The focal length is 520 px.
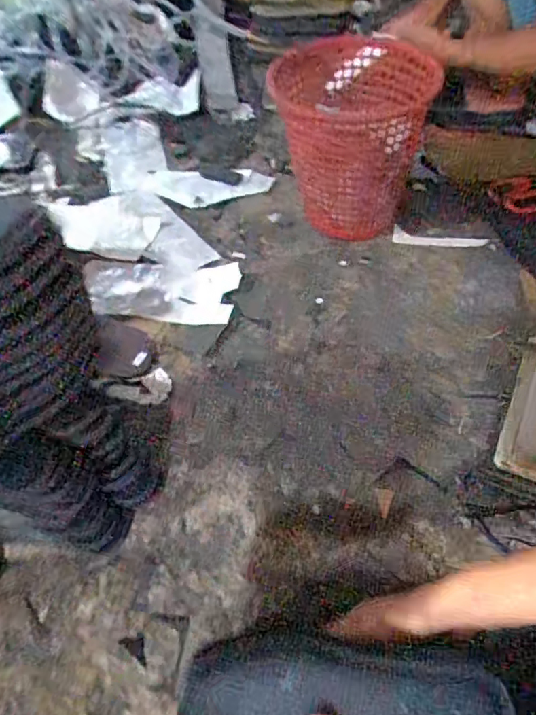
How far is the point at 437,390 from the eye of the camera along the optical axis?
715 mm

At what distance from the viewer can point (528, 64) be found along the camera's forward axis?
81.3 centimetres

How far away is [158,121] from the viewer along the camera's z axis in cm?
128.7

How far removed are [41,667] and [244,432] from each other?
348mm

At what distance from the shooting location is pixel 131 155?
3.933ft

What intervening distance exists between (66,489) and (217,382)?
24.6cm

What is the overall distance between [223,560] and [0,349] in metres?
0.444

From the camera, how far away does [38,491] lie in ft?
2.186

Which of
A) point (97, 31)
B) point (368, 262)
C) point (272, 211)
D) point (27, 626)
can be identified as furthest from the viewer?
point (97, 31)

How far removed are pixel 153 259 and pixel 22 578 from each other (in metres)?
0.568

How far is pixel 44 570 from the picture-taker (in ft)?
1.973

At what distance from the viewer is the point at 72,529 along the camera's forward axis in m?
0.630

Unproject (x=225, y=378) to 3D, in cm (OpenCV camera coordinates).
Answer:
(-6.1, 3.4, 78.0)

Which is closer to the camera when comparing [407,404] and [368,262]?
[407,404]

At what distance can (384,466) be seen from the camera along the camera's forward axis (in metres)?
0.656

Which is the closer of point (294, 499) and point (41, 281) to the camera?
point (294, 499)

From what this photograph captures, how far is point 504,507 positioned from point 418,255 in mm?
469

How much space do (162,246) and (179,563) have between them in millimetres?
589

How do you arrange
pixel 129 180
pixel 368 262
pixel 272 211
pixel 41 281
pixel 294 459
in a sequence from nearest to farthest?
pixel 294 459 < pixel 41 281 < pixel 368 262 < pixel 272 211 < pixel 129 180

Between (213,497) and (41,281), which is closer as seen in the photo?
(213,497)

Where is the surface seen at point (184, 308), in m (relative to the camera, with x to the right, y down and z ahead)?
(-0.133, -0.077, 0.871)

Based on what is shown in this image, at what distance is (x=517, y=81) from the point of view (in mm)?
853

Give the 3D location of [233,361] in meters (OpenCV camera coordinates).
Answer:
(-0.051, 0.009, 0.805)
